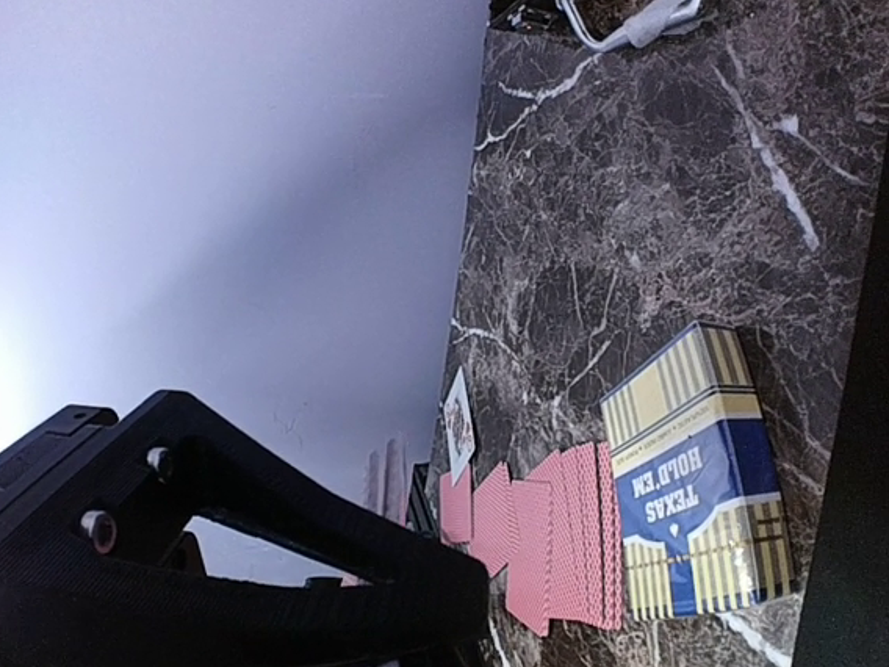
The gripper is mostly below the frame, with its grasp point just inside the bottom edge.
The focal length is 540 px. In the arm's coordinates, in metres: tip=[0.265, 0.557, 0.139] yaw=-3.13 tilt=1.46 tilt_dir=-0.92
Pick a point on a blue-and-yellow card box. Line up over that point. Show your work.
Blue-and-yellow card box: pixel (697, 484)
Going straight down, the gripper lands at: (782, 586)
Gap right in the picture ≈ -0.022 m
Gap up in the picture ≈ 0.037 m
Picture right, in the arm's axes = (cos(yaw), sin(yaw)) = (cos(-3.13), sin(-3.13)) = (-1.000, -0.012)
Picture up, in the arm's axes = (-sin(yaw), cos(yaw)) = (0.012, -1.000)
Move = gap right × picture right + gap up × picture up = -0.022 × (-1.000, -0.012) + 0.037 × (0.012, -1.000) = (0.022, -0.037) m
Target = tip + move = (0.265, 0.557) + (0.022, -0.037) = (0.287, 0.520) m
Distance to move = √(0.022² + (-0.037)²) = 0.043 m
Lined up to begin with (within 0.02 m)? 0.043 ≥ 0.02, so no
